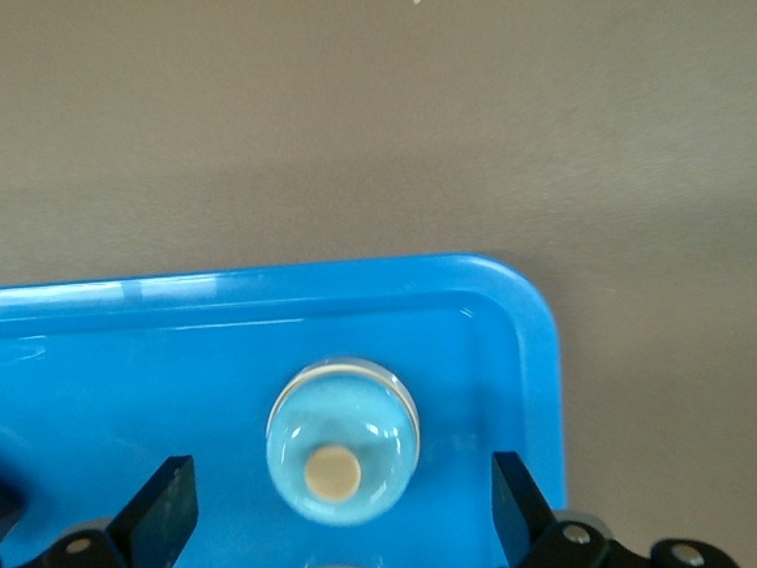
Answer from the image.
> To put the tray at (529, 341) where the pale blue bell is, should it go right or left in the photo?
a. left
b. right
a. left
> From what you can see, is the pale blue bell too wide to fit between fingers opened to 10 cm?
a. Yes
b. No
b. No
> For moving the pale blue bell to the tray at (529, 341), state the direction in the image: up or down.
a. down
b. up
b. up
